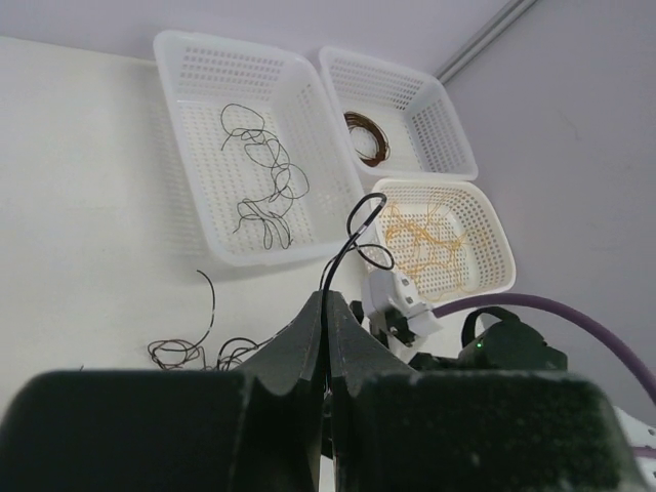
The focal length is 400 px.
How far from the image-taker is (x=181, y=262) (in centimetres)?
54.2

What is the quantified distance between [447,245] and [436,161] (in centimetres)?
19.9

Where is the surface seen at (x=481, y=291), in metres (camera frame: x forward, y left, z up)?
(0.790, -0.297, -0.077)

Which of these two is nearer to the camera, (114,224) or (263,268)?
(114,224)

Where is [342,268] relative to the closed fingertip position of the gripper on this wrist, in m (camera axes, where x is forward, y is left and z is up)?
(0.538, -0.023, -0.009)

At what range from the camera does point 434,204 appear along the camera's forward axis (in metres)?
0.855

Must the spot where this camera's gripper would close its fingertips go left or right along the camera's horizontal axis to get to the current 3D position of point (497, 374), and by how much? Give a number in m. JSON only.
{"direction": "right", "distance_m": 0.016}

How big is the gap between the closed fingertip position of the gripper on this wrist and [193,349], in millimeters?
413

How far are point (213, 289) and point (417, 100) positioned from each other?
25.99 inches

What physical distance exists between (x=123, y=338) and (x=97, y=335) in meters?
0.027

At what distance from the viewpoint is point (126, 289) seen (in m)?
0.493

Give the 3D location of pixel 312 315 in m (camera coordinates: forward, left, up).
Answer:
(0.113, 0.005, -0.018)

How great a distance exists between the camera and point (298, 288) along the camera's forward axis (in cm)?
62.6

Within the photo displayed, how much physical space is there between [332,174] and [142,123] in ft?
0.963

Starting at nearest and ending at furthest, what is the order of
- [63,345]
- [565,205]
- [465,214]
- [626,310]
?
[63,345] < [626,310] < [565,205] < [465,214]

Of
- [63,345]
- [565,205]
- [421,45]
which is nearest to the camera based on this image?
[63,345]

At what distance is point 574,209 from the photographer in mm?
748

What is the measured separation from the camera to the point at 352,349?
0.293ft

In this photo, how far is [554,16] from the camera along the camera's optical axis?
73.6cm

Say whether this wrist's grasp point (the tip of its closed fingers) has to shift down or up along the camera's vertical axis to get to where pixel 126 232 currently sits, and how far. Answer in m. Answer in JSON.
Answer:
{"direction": "up", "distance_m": 0.043}

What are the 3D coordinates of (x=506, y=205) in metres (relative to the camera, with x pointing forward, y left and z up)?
(0.848, -0.374, 0.099)

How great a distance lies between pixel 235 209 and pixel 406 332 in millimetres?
399

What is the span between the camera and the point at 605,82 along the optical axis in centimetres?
68.7

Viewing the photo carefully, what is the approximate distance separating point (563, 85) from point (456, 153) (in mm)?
229

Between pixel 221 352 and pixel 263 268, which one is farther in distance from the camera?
pixel 263 268

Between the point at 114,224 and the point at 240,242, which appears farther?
the point at 240,242

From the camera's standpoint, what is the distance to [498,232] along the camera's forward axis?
0.848m
